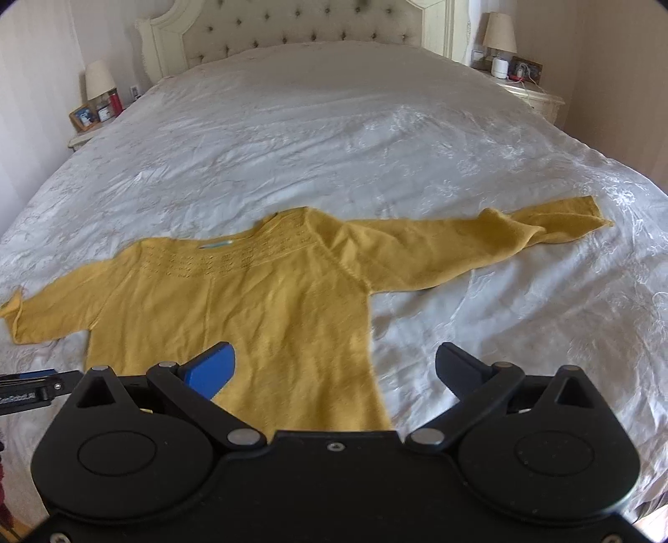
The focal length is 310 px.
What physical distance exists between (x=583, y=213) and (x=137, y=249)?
0.709 m

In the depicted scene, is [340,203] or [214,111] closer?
[340,203]

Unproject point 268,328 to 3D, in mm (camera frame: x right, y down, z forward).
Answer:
(-80, 62, 344)

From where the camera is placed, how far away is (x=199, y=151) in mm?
673

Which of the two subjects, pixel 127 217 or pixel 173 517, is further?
pixel 127 217

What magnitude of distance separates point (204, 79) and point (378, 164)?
1103 mm

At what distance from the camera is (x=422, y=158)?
58.3 centimetres

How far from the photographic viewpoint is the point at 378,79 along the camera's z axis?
3.166 ft

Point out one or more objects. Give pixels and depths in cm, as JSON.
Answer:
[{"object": "headboard", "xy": [301, 29], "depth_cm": 122.0}]

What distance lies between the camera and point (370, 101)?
82.6 centimetres

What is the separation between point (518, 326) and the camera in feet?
1.057

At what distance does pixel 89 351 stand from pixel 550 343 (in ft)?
1.953

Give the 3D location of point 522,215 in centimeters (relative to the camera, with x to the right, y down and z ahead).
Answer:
(27.6, -8.7, 40.0)

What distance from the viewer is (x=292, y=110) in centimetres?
81.4

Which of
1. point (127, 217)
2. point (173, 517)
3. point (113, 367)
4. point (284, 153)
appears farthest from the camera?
point (284, 153)

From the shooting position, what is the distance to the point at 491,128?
68.1 cm

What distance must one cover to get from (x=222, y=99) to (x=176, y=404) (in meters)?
1.187

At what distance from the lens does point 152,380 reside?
74mm
